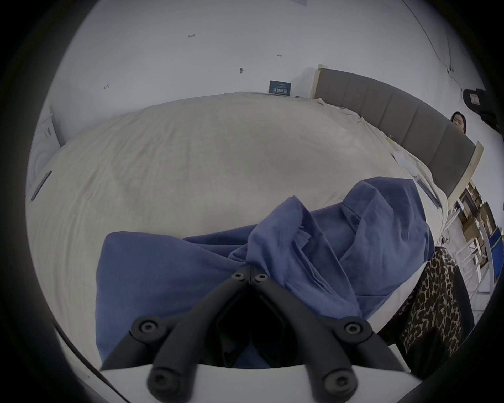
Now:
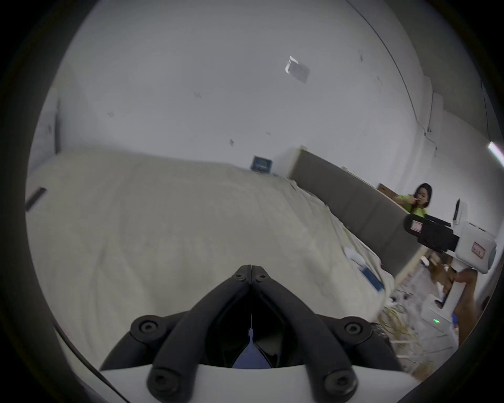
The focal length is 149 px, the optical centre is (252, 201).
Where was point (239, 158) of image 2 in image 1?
[253, 85]
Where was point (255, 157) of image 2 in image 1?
[271, 82]
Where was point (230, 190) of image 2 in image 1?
[247, 103]
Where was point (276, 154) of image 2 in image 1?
[294, 77]
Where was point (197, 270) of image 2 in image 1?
[209, 160]
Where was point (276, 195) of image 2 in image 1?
[302, 106]
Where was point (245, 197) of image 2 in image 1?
[266, 106]
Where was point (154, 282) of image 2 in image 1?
[146, 184]
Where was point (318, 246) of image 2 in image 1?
[365, 147]
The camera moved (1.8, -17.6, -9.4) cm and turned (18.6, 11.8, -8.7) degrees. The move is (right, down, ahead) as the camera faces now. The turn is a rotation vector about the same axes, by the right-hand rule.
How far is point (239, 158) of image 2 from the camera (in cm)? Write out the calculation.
Match in image 1: (253, 85)
Lens distortion: too large to triangulate
Estimated depth ~ 118.1 cm
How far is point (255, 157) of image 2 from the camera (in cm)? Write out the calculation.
Match in image 1: (271, 82)
Lens distortion: too large to triangulate
Estimated depth ~ 122.5 cm
